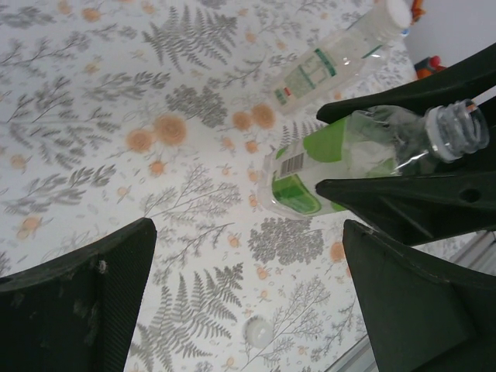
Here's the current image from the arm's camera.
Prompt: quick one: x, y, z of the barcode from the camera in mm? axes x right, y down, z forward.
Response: (37, -17, 231)

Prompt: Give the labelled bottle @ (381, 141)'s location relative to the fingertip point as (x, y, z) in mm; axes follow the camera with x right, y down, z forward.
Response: (80, -46, 31)

